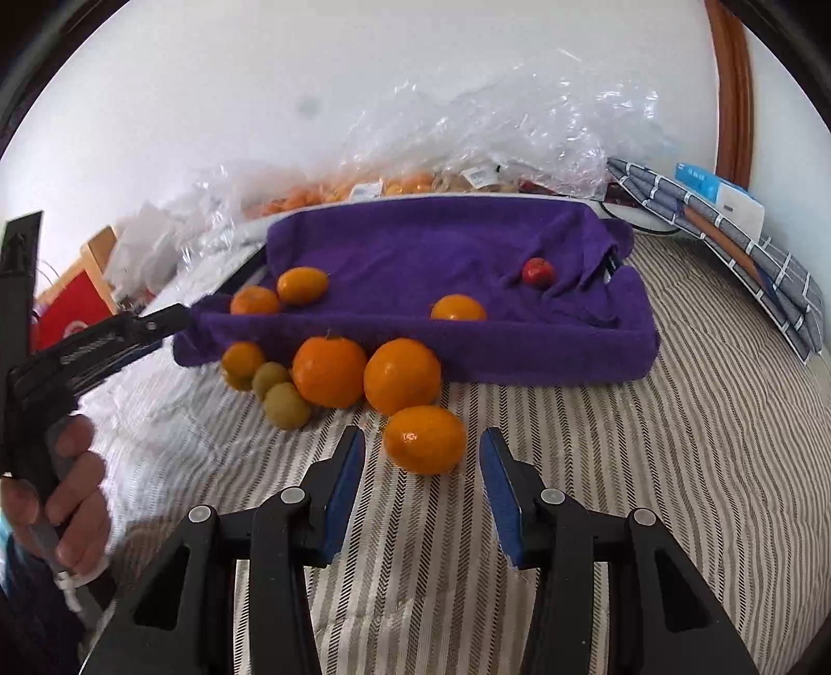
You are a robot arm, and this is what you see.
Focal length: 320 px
[request] Considering the gripper fingers open to 0.08 m, is the small orange at (425, 439) narrow enough to fit between them?
[reply] Yes
[request] In the camera's frame, what displacement brings the small orange at (425, 439) to where the red fruit at (538, 272) is? Give left/right, up/down and forward/back. (Unit: meters)
[reply] Right 0.082 m, up 0.094 m, forward 0.085 m
